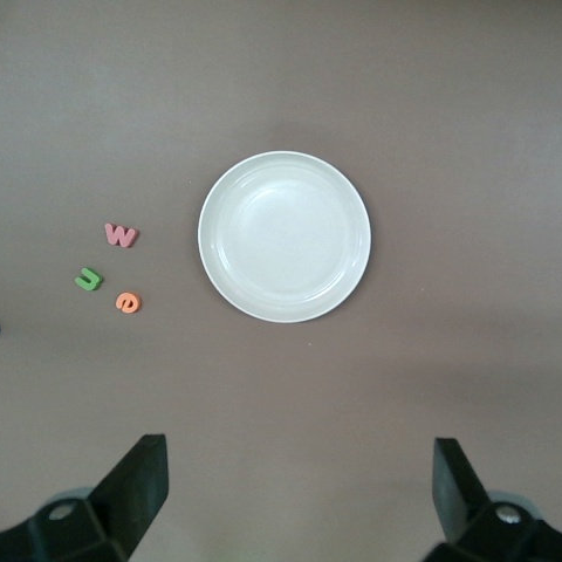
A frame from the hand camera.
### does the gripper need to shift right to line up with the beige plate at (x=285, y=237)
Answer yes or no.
no

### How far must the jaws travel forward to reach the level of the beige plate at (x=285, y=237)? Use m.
0.389 metres along the approach axis.

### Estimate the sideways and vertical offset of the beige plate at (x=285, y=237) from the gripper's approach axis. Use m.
Shift 0.044 metres to the left and 0.070 metres up.

